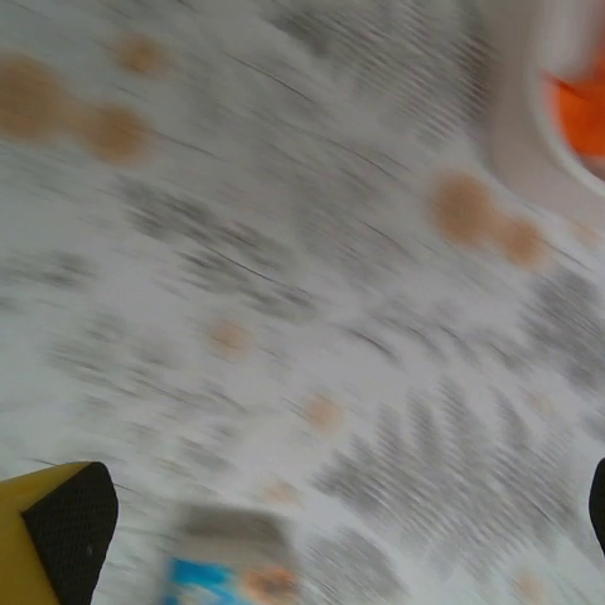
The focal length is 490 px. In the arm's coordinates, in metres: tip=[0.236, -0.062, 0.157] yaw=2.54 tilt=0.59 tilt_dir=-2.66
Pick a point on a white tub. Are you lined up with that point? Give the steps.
White tub: pixel (546, 37)
Spot straight below the gripper: (256, 396)
Error right in the picture ≈ 0.117 m
Error up in the picture ≈ 0.156 m
Picture right, in the arm's axes = (cos(yaw), sin(yaw)) = (cos(2.54), sin(2.54)) = (-0.824, 0.566)
Picture up, in the arm's axes = (-sin(yaw), cos(yaw)) = (-0.566, -0.824)
Move = error right * picture right + error up * picture up = 0.117 * (-0.824, 0.566) + 0.156 * (-0.566, -0.824) = (-0.185, -0.062) m
Goal = tip + move = (0.236, -0.062) + (-0.185, -0.062) = (0.051, -0.124) m
Distance to move = sqrt((-0.185)^2 + (-0.062)^2) = 0.195 m
Lined up (within 0.02 m)? 0.195 >= 0.02, so no
